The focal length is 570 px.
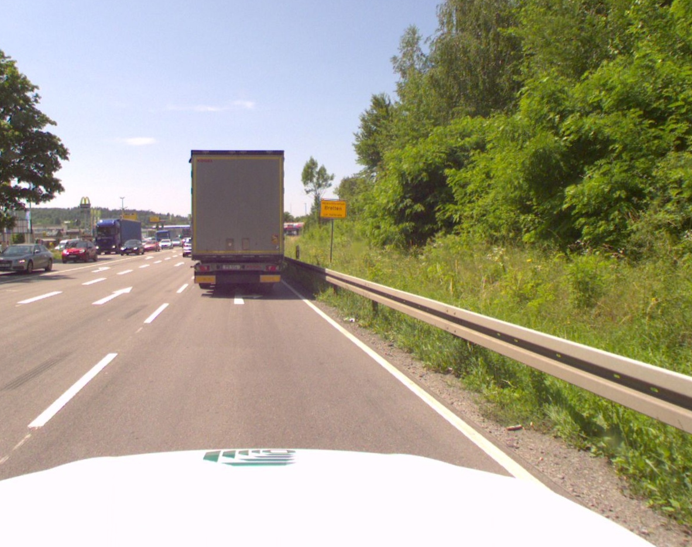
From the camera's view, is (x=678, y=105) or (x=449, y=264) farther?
(x=449, y=264)

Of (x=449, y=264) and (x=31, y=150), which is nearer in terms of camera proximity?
(x=449, y=264)

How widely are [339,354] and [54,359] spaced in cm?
375

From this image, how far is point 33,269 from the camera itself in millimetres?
24665

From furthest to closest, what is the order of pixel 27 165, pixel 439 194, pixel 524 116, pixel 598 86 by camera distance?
pixel 27 165
pixel 439 194
pixel 524 116
pixel 598 86

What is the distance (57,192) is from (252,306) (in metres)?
45.0

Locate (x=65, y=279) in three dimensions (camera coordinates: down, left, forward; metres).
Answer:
(0.27, 11.30, 21.20)

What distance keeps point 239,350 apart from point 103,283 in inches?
534

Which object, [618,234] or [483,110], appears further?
[483,110]

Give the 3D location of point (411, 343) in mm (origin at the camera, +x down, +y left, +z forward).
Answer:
(927, -797, 8183)

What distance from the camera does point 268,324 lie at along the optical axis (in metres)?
10.4

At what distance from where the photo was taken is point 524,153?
522 inches

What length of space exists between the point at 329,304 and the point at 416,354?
6.28 m

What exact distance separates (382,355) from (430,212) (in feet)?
47.5

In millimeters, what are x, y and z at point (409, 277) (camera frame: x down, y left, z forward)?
(88, -1597, 16549)

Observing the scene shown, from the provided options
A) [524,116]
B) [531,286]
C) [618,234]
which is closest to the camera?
[531,286]

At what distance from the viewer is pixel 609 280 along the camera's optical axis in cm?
1020

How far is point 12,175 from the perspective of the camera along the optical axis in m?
43.5

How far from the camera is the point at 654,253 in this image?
10356mm

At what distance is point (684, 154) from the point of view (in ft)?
34.2

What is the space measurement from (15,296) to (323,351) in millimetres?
10887

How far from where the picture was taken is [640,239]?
35.5 feet

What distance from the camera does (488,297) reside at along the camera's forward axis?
11.6m
